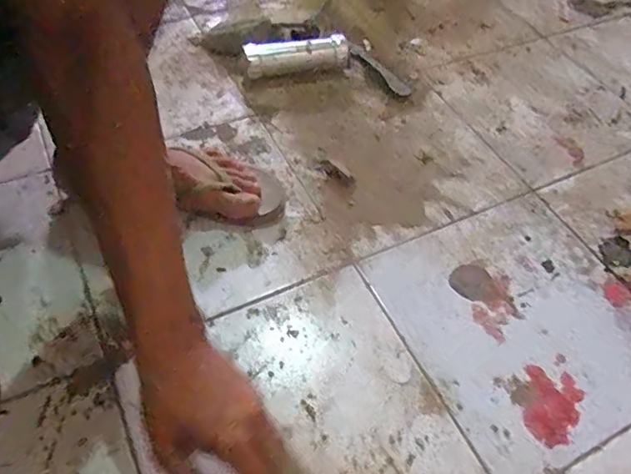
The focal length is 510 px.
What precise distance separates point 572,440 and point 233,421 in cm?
35.9

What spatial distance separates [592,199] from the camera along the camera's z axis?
714 millimetres

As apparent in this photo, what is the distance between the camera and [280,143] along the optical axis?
29.29 inches

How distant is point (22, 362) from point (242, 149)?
0.38 metres

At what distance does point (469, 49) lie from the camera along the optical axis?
3.038 ft

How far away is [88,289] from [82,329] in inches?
1.90

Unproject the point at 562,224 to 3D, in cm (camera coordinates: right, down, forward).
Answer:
(33.6, -1.8, 69.1)

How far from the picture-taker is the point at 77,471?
1.520 feet

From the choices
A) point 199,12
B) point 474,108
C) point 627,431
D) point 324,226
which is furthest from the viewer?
point 199,12

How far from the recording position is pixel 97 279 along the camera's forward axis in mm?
580

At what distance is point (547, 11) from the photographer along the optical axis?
102.8 cm

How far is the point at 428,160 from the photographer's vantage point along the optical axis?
29.44 inches

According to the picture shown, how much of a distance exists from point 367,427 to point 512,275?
0.27 metres

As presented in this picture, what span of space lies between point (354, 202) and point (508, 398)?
0.30 m

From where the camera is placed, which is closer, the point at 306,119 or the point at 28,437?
the point at 28,437

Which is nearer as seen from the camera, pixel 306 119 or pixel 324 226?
pixel 324 226

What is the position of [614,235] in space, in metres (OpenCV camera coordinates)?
(0.402, -0.002, 0.682)

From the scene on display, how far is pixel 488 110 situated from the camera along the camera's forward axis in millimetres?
826

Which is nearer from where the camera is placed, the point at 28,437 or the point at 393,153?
the point at 28,437

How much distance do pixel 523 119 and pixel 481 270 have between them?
12.39 inches

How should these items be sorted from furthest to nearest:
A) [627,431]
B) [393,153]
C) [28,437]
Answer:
[393,153] → [627,431] → [28,437]

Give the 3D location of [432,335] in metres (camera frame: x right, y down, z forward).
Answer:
(0.133, 0.113, 0.580)

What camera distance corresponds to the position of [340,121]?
790mm
